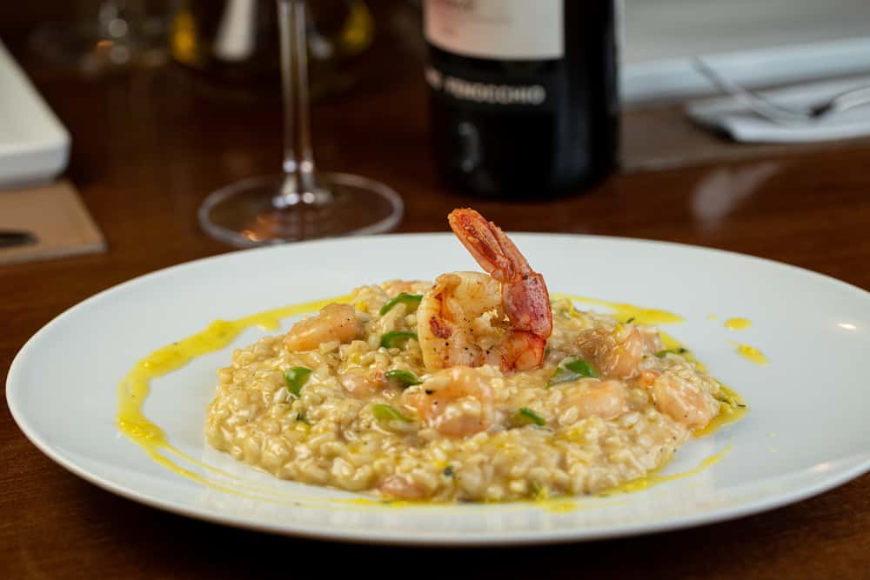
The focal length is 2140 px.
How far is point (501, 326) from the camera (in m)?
0.66
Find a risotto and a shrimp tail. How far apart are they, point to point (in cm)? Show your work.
Risotto: at (460, 390), depth: about 62.0 cm
Shrimp tail: at (505, 270), depth: about 65.1 cm
Offset in the image plane: about 3.8 cm
Depth offset = 65.1 - 62.0 = 3.1 cm
Total distance = sqrt(offset in the image plane^2 + depth offset^2) = sqrt(3.8^2 + 3.1^2) = 4.9 cm
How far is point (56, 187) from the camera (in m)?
0.93
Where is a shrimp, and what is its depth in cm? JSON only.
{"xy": [485, 304], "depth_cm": 65.1}
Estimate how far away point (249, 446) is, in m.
0.62
